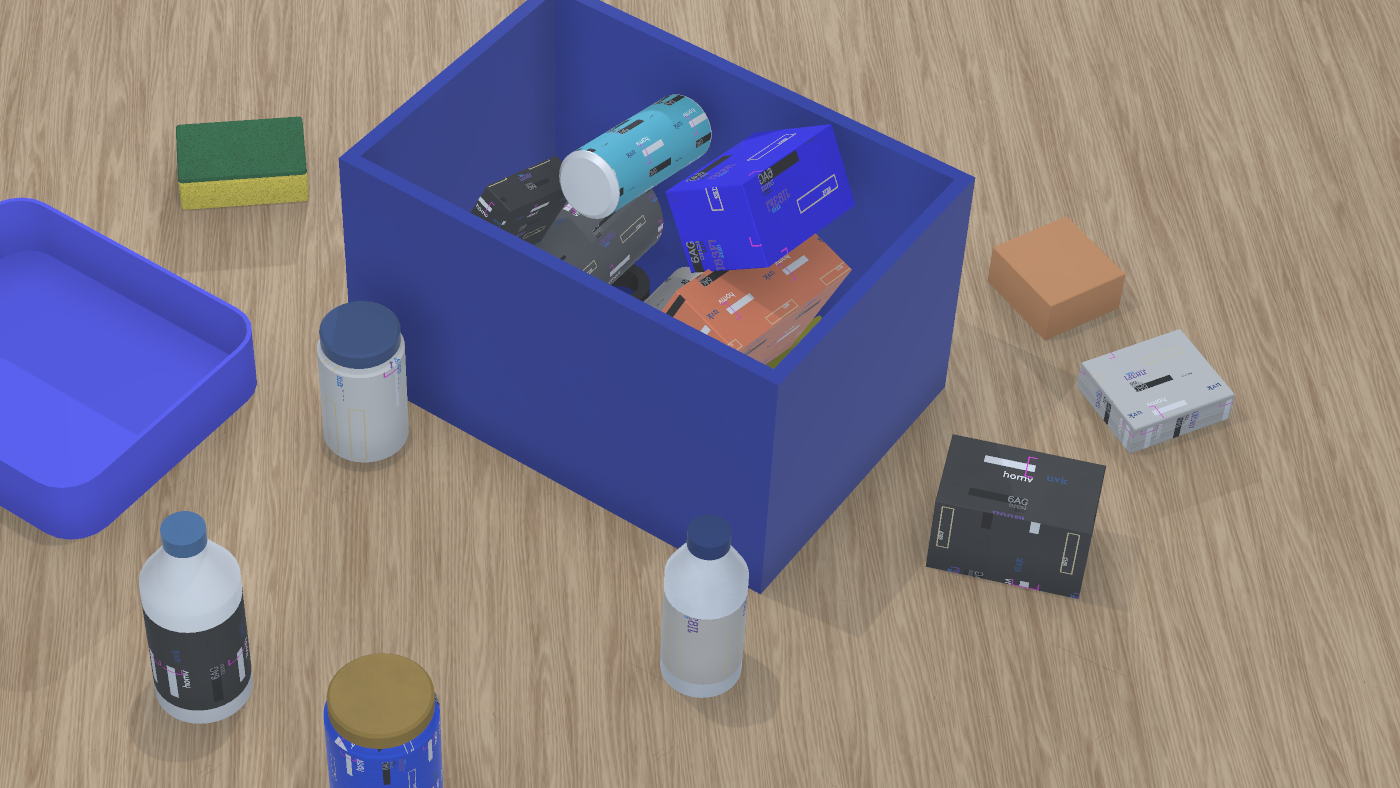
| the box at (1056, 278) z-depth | 2.31 metres |
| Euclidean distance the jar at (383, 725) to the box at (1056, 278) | 0.72 metres |
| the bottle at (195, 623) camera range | 1.94 metres |
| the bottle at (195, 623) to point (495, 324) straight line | 0.32 metres |
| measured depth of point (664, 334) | 2.00 metres |
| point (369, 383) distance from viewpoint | 2.13 metres |
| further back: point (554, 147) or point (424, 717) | Point (554, 147) |
